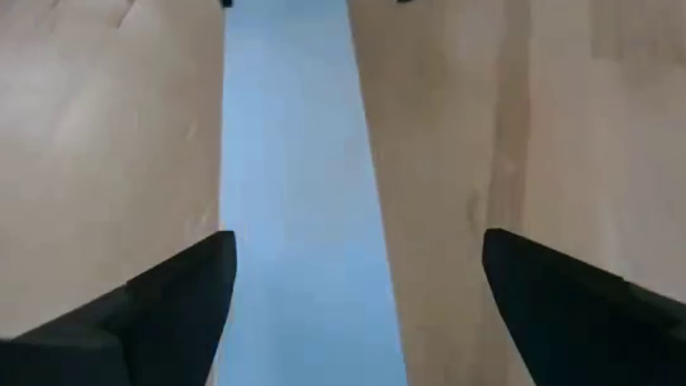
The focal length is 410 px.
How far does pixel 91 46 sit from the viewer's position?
0.24 m

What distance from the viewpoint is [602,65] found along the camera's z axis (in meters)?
0.21

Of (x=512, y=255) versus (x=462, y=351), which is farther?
(x=462, y=351)

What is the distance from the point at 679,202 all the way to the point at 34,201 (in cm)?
29.1

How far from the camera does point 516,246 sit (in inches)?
3.72

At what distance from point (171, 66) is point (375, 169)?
0.433 feet

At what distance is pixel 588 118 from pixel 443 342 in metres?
0.12

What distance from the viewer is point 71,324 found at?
0.06 metres

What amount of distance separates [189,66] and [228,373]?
0.531ft

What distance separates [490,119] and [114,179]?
7.24 inches

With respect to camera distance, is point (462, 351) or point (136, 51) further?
point (136, 51)

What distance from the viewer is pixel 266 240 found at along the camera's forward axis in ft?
0.58

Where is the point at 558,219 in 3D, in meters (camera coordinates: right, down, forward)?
(0.090, 0.011, 0.176)

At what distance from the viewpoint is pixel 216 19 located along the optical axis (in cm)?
24.2

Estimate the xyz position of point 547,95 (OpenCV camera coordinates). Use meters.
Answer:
(0.099, -0.047, 0.203)

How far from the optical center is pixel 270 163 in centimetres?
19.1

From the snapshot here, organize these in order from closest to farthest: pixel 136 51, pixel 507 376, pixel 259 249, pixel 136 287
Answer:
pixel 136 287 < pixel 507 376 < pixel 259 249 < pixel 136 51

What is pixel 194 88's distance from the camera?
0.22 metres

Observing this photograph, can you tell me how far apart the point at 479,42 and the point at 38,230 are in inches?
9.42

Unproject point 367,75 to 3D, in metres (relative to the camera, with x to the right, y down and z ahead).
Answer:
(0.012, -0.061, 0.215)

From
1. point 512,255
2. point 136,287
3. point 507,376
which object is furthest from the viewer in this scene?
point 507,376

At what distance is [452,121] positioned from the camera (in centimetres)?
20.0

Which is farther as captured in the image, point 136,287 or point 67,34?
point 67,34
